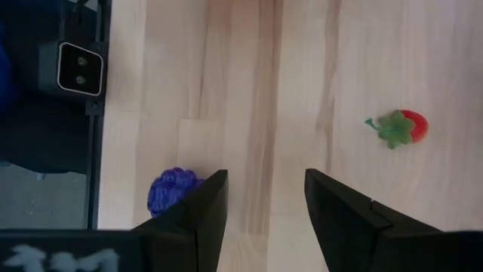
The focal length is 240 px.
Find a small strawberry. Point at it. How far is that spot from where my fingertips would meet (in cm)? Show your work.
Where the fingertips would meet: at (265, 179), depth ≈ 10.9 cm
Small strawberry: at (403, 129), depth ≈ 17.1 cm
Ahead = object depth - fingertip depth = 17.1 - 10.9 = 6.2 cm
Right of the fingertips ≈ 10.4 cm
Down from the fingertips ≈ -2.5 cm
Straight-line distance = √(ahead² + right² + down²) = √(6.2² + 10.4² + (-2.5)²) = 12.4 cm
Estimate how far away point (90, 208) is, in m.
0.262
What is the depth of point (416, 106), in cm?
18.5
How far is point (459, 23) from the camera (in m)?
0.179
